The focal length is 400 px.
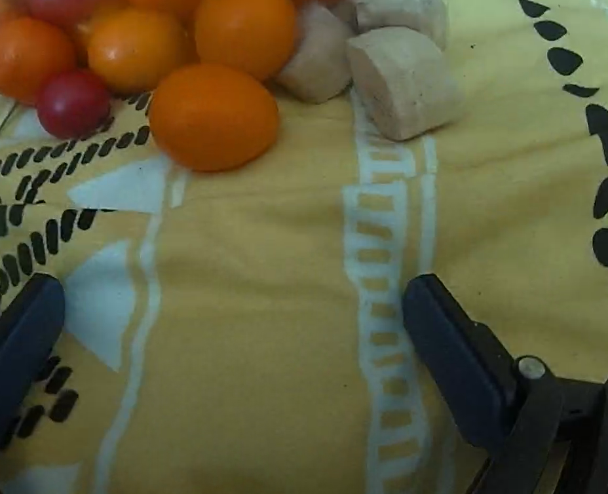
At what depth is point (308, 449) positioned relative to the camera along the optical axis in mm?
84

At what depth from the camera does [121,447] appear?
0.252ft

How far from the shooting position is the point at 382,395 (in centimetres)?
9.2

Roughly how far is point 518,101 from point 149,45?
0.137m

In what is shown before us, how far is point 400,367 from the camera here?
0.314ft

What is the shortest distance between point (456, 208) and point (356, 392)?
59mm

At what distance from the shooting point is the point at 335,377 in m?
0.094

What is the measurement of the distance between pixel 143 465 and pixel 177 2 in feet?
0.486

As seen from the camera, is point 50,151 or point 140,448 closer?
point 140,448

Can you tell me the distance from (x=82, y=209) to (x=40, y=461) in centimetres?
7.7

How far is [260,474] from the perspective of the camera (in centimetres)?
8.0

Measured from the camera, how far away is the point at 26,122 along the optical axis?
0.433ft

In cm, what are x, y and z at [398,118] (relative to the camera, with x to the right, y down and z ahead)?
(2.9, -3.7, 11.3)

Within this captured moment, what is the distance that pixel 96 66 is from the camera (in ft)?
0.415

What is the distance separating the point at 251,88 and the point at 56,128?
3.00 inches

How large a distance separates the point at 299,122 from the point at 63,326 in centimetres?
9.7

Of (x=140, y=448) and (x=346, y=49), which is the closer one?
(x=140, y=448)

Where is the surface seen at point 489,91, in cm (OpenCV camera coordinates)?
(6.9, -5.1, 12.6)

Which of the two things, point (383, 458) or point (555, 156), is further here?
point (555, 156)

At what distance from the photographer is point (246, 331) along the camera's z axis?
0.099 metres

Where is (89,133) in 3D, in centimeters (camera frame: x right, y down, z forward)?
(-7.8, -4.0, 12.8)
